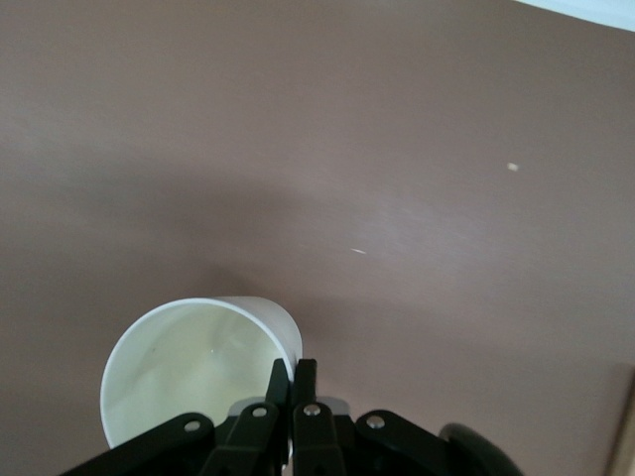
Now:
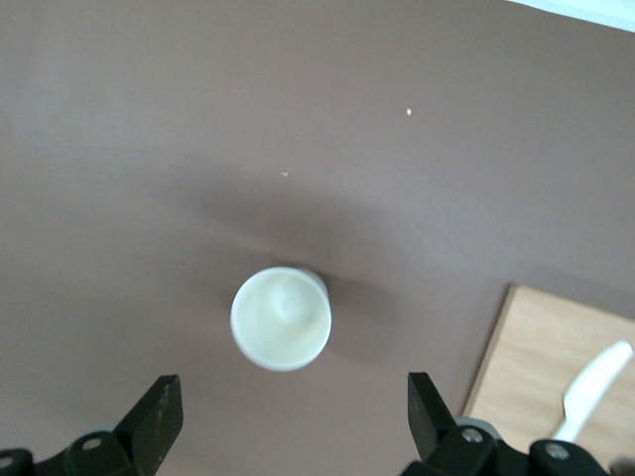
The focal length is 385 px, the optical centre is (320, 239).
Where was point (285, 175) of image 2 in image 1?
[356, 251]
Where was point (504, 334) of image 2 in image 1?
out of view
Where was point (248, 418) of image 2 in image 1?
out of view
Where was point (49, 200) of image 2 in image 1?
[10, 303]
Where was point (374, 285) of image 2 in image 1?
[476, 383]
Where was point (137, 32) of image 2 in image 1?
[136, 61]
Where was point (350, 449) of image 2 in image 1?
out of view
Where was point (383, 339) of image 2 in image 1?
hidden
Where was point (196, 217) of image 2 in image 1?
hidden
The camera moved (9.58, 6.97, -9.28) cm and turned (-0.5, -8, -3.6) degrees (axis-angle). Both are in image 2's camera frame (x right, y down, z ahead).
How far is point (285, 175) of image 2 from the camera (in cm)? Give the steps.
Match in image 1: (356, 251)
Lens distortion: small
With the camera's turn undone = (356, 251) rotated by (0.5, 8, 3.6) degrees = (411, 252)
Shift in x = 411 - 285 = 126 px
Pixels from centre = 411 - 320 = 91 px
Depth = (focal length × move right - pixels from centre × move ahead) / shift = (385 × 9.58 - 91 × (-9.28)) / 126 = (3688.3 - (-844.48)) / 126 = 4532.78 / 126 = 36.0 cm
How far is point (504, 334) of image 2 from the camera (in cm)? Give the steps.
Match in image 1: out of view, so can't triangulate
Depth by eye ≈ 33.4 cm
